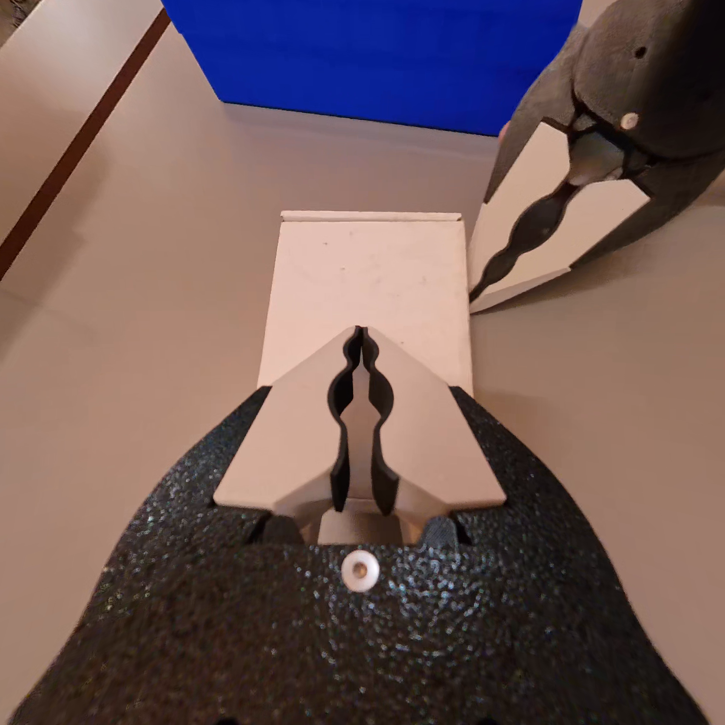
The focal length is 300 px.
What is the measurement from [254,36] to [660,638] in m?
0.448

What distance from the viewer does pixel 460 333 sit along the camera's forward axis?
0.156 meters

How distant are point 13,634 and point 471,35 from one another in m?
0.445

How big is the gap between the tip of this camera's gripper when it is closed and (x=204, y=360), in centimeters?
12.6

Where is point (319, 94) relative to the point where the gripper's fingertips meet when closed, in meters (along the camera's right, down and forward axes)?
(-0.036, -0.210, 0.102)

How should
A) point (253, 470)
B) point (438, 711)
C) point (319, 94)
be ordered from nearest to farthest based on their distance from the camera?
point (438, 711) < point (253, 470) < point (319, 94)

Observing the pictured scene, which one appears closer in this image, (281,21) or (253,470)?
(253,470)

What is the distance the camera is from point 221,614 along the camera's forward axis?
4.5 cm

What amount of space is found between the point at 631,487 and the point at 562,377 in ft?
0.228

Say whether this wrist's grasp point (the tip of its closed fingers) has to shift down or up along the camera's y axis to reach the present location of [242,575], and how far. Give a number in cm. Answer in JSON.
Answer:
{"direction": "down", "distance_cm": 4.9}

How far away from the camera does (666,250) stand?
213 millimetres

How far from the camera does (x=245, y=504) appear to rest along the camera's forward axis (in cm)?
6.4

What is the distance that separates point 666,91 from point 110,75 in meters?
0.458

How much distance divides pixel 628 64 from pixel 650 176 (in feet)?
0.151

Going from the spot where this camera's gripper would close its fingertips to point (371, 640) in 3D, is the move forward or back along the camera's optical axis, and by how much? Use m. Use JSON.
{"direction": "back", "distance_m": 0.110}

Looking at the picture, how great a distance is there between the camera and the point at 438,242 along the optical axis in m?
0.169

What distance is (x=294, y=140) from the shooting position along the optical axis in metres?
0.267

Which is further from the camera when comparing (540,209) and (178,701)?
(540,209)

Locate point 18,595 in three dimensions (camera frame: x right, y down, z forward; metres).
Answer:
(-0.198, 0.134, 0.175)

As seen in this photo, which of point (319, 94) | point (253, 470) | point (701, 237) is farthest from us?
point (319, 94)

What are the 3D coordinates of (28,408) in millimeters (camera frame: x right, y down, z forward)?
(-229, 31, 209)

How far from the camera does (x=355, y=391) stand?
0.197 m

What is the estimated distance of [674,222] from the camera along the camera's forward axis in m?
0.219

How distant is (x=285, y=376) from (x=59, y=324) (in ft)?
0.779

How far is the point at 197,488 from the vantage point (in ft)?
0.219

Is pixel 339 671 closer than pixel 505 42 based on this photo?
Yes

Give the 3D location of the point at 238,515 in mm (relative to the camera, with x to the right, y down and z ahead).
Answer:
(-25, 31, 62)
